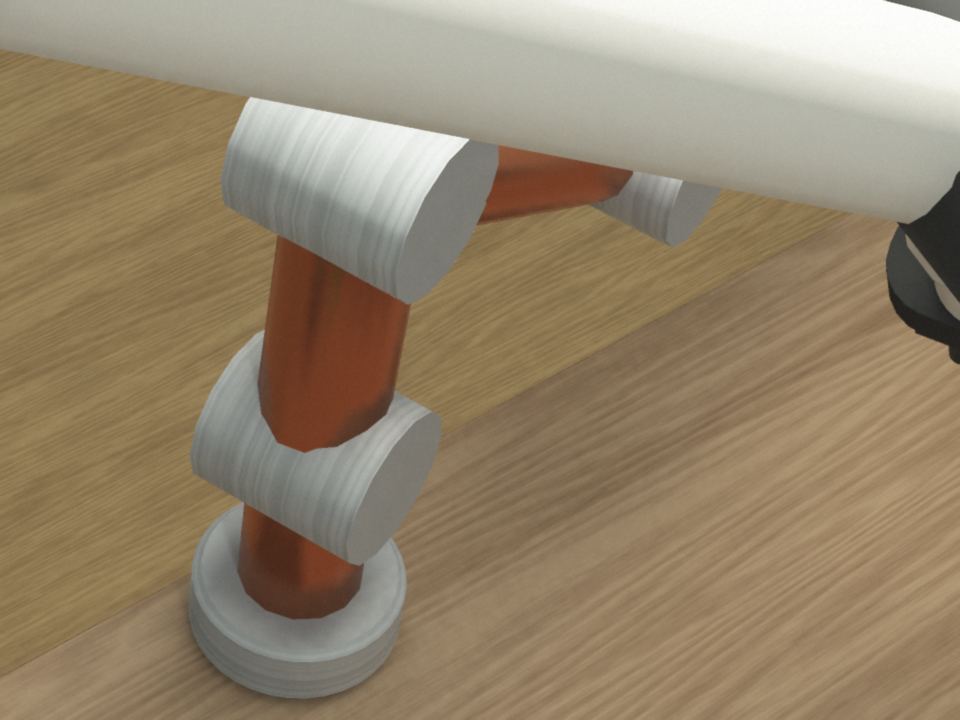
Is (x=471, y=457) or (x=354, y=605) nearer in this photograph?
(x=354, y=605)

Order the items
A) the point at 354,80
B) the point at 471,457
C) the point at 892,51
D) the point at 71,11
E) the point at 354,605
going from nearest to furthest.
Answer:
the point at 71,11
the point at 354,80
the point at 892,51
the point at 354,605
the point at 471,457

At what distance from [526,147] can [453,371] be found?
1.48 meters

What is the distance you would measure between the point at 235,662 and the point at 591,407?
0.25 m

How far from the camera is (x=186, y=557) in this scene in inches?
81.83

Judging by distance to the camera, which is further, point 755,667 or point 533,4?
point 755,667

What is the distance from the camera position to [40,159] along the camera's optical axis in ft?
7.73

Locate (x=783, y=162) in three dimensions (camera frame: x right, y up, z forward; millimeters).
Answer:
(91, 59, 796)

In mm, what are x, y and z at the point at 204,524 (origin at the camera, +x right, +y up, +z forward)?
(-217, -130, 2103)

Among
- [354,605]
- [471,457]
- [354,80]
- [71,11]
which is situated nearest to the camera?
[71,11]

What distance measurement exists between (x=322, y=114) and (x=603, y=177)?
0.492 ft

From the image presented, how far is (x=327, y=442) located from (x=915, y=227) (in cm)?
31.7

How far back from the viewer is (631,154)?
2.547ft

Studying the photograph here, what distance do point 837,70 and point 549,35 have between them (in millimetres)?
102

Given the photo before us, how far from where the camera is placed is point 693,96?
76.6cm

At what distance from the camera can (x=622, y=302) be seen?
2330mm

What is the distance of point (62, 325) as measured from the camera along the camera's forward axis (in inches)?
87.63

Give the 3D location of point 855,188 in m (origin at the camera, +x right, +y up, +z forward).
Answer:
(0.115, 0.052, 0.816)

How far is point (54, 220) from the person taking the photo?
230.7 cm

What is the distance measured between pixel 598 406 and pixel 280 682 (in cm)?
24.4

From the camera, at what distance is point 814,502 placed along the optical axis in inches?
51.15

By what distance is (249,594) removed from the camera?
1.17 metres
